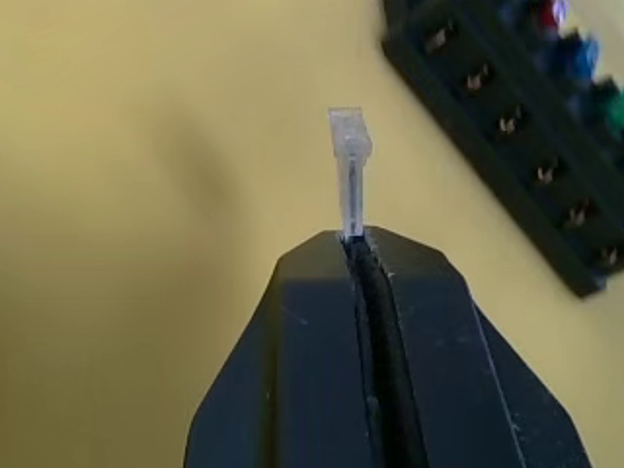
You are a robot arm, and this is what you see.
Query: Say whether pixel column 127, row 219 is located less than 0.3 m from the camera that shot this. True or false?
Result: True
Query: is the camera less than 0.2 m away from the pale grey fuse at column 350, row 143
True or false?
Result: True
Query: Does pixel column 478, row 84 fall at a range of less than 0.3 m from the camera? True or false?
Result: True
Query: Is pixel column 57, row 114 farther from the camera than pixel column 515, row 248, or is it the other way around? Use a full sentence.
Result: Of the two, pixel column 57, row 114 and pixel column 515, row 248, the farther is pixel column 515, row 248.
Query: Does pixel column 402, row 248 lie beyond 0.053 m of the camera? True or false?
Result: True
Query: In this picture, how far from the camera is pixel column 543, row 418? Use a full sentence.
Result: Pixel column 543, row 418 lies at roughly 0.065 m from the camera.
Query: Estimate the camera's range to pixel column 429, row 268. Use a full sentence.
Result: Measured from the camera, pixel column 429, row 268 is 0.078 m away.
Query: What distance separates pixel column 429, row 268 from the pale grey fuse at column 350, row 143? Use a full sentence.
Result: The actual distance between pixel column 429, row 268 and the pale grey fuse at column 350, row 143 is close to 0.035 m.
